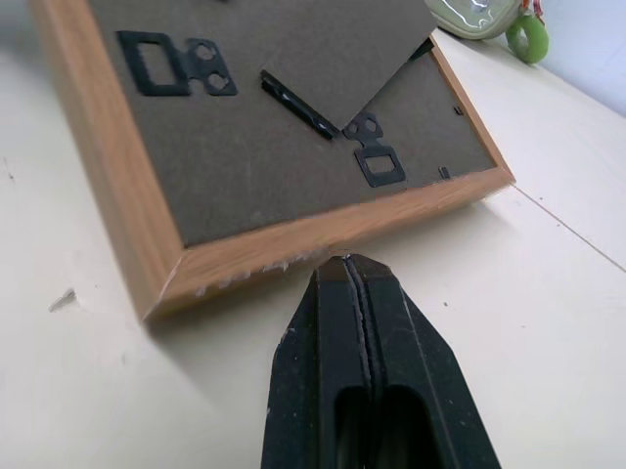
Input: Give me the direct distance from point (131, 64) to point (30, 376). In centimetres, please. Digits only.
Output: 8
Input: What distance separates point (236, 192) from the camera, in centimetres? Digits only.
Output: 10
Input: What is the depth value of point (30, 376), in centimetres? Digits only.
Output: 8
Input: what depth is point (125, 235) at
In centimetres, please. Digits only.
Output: 9
